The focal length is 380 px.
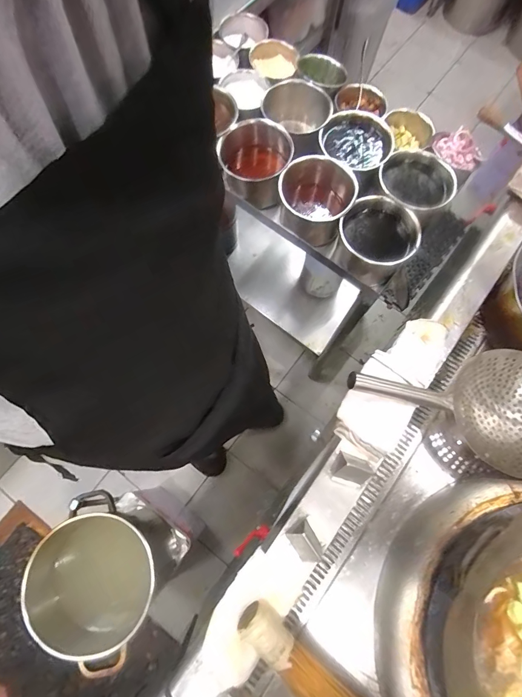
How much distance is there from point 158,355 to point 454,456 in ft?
2.169

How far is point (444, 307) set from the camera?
78.2 cm

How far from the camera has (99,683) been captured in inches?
49.26

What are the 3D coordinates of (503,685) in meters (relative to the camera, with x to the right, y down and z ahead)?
(0.318, 0.442, 0.496)

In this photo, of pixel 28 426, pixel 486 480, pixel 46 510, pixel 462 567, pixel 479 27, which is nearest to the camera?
pixel 28 426

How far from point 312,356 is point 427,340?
0.805 meters

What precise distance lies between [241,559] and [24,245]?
1.385 metres

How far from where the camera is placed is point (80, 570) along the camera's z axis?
0.907 meters

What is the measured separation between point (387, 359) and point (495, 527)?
31.7 cm

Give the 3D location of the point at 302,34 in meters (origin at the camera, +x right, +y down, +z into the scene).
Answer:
(0.145, -1.094, 1.319)

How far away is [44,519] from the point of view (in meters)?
1.332

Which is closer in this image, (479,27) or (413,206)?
(413,206)

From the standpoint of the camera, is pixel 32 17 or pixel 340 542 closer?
pixel 32 17

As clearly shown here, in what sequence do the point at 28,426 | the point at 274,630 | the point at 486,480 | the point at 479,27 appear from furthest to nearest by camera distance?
the point at 479,27
the point at 486,480
the point at 274,630
the point at 28,426

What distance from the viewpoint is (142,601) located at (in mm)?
896

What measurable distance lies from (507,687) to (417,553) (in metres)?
0.178

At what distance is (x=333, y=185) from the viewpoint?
0.797 m

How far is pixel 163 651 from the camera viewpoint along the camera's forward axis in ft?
4.042

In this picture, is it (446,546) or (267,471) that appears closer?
(446,546)

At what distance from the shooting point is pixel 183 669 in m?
0.597

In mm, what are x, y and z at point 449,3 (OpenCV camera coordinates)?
(1033, -1888, 2069)

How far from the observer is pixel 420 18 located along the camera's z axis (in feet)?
6.986

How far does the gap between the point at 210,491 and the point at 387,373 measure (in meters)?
0.986
